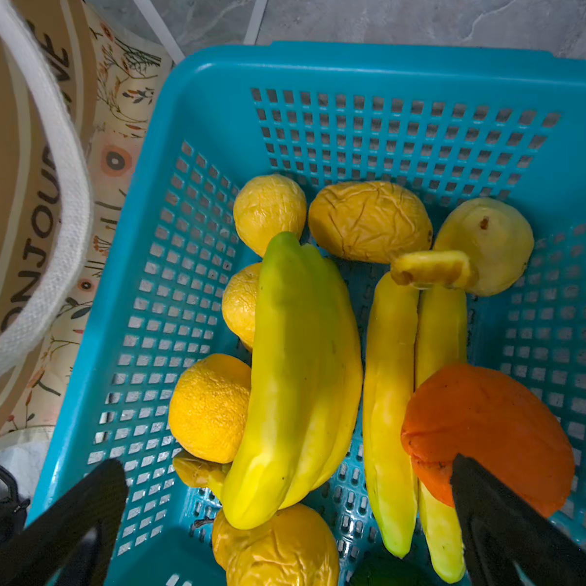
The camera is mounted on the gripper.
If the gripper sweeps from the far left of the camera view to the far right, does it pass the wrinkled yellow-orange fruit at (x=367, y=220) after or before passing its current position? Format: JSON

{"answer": "after"}

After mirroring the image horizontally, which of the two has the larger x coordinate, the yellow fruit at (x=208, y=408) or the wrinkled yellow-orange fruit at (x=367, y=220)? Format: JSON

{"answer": "the yellow fruit"}

